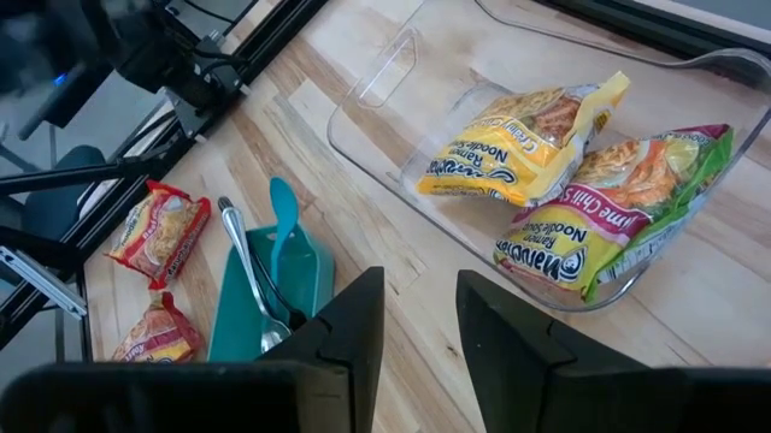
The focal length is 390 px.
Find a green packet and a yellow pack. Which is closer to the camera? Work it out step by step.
Green packet: pixel (646, 244), depth ≈ 19.2 cm
Yellow pack: pixel (510, 161), depth ≈ 26.9 cm
Compare the depths: 19.2 < 26.9
Answer: green packet
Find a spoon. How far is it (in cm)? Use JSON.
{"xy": [231, 215], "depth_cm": 39.6}
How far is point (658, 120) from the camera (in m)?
0.310
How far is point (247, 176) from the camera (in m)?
0.541
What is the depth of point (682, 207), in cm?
19.6
